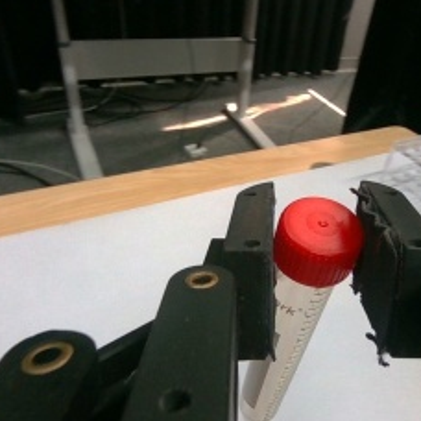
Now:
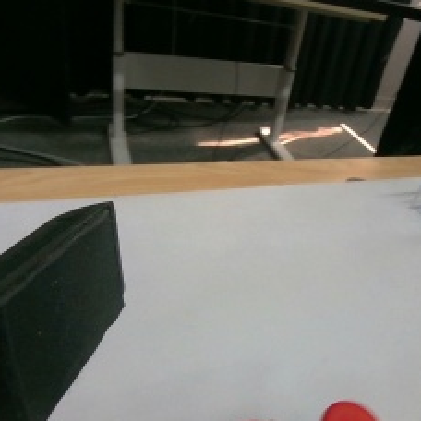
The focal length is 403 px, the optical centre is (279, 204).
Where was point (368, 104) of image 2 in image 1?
[333, 66]
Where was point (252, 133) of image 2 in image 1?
[218, 111]
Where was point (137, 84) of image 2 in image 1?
[90, 74]
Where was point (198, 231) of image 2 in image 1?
[157, 250]
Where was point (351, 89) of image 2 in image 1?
[315, 52]
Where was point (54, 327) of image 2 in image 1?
on the gripper
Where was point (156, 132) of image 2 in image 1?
[118, 121]
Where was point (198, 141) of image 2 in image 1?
[164, 126]
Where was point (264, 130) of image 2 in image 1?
[231, 106]
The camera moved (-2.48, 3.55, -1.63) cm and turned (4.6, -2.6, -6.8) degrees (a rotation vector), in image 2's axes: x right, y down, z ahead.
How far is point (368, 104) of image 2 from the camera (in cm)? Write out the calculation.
In image 1: (333, 66)
Lens distortion: small
With the camera's turn undone = (333, 66) rotated by (-4.6, 2.6, 6.8) degrees = (364, 108)
Parallax in x = 364 - 368 = -4 px, too small to triangulate
Depth ~ 278.6 cm
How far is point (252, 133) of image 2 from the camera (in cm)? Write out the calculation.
In image 1: (218, 111)
Lens distortion: small
With the camera's turn undone = (218, 111) rotated by (-4.6, 2.6, 6.8) degrees = (247, 140)
Parallax in y = 140 - 133 = 7 px, too small to triangulate
Depth ~ 210.5 cm
